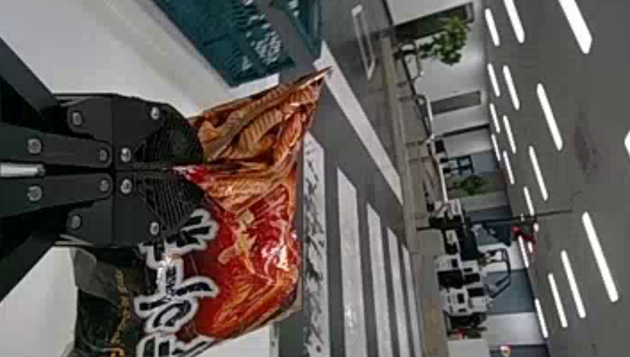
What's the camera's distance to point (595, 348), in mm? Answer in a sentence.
Point (595, 348) sits 6706 mm from the camera.
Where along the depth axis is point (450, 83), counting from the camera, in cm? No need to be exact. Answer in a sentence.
Along the camera's viewing axis, point (450, 83) is 1246 cm out.
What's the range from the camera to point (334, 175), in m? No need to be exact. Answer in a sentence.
The estimated depth of point (334, 175) from the camera is 3.50 m.
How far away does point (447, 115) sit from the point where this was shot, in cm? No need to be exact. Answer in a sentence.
Looking through the camera, point (447, 115) is about 1319 cm away.
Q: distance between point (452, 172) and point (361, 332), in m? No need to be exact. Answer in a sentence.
As the crow flies, point (452, 172) to point (361, 332) is 12.21 m.
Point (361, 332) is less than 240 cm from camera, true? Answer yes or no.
No.
